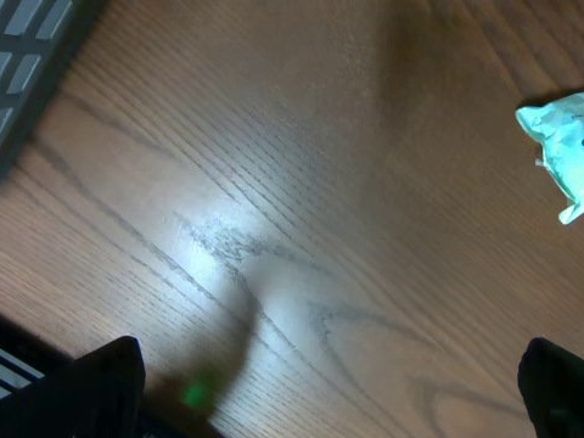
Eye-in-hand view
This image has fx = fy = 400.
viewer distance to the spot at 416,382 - 321 millimeters
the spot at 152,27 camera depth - 272 millimeters
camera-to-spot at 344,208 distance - 288 millimeters
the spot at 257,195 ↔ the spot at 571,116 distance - 220 millimeters
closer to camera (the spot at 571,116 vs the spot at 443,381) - the spot at 571,116
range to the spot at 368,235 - 292 millimeters
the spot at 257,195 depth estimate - 294 millimeters
